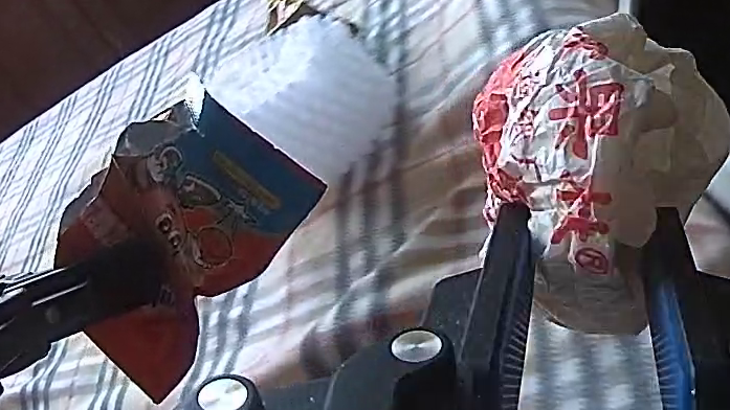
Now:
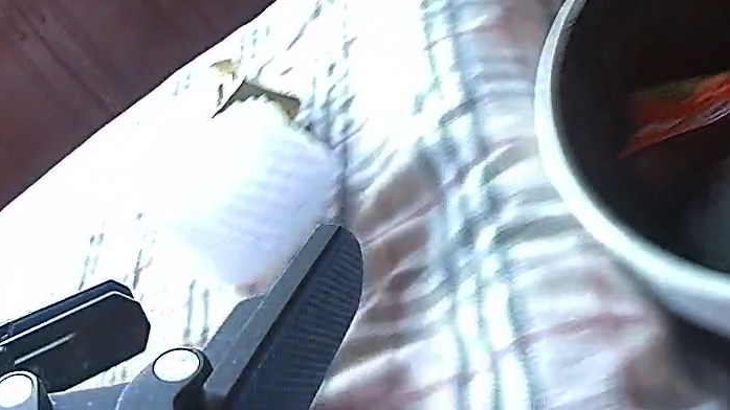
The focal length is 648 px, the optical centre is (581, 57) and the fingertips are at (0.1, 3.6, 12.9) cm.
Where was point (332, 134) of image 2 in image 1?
[388, 63]
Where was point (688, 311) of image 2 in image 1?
out of view
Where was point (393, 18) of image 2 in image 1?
out of view
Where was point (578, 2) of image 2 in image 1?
out of view
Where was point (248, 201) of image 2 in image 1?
[311, 113]
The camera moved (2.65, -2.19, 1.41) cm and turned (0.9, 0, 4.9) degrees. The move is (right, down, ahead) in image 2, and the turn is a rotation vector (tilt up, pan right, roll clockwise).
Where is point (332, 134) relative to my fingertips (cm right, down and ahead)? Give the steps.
In image 1: (388, 63)
Lens distortion: too large to triangulate
Estimated depth ~ 30.3 cm
Right of the camera ~ -12.4 cm
Down from the camera ~ 3.8 cm
From the fingertips = (right, down, depth) - fingertips = (-12.4, 3.8, 30.3) - (0.1, 3.6, 12.9) = (-12.5, 0.2, 17.4) cm
Would closing now pinch that exact spot? no
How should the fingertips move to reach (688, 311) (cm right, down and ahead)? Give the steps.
In image 1: out of view, so can't triangulate
Estimated depth ~ 15.7 cm
Right of the camera ~ 2.8 cm
Down from the camera ~ 6.6 cm
From the fingertips = (right, down, depth) - fingertips = (2.8, 6.6, 15.7) - (0.1, 3.6, 12.9) = (2.7, 3.0, 2.8) cm
Would closing now pinch that exact spot? no
